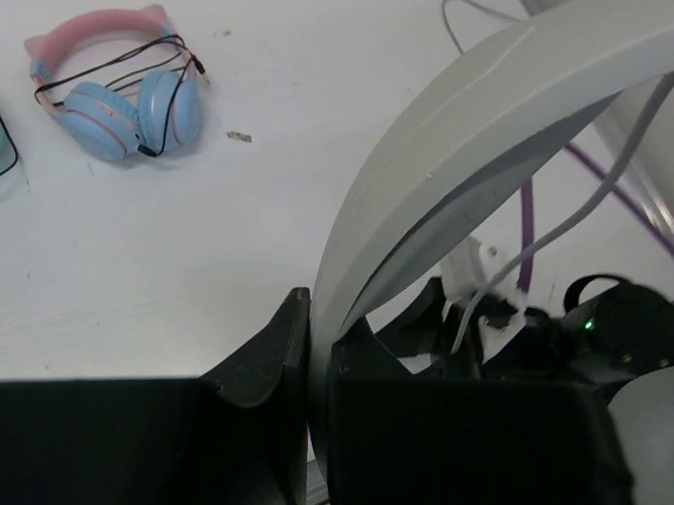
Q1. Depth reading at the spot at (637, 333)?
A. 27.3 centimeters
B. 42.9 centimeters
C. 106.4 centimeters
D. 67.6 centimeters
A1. A

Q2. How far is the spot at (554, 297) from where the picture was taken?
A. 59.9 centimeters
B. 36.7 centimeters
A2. A

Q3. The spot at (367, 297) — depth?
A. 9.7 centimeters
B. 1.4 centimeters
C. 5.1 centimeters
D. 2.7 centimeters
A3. A

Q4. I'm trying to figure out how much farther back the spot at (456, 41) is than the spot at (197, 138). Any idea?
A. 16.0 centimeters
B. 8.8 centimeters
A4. A

